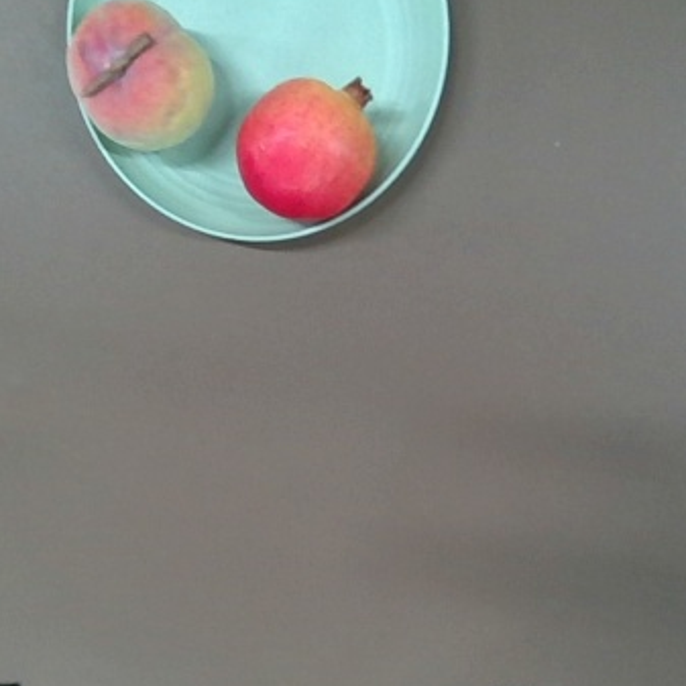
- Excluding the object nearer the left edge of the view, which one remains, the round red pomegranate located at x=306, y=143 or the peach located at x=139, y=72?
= the round red pomegranate
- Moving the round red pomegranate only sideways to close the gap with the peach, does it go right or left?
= left
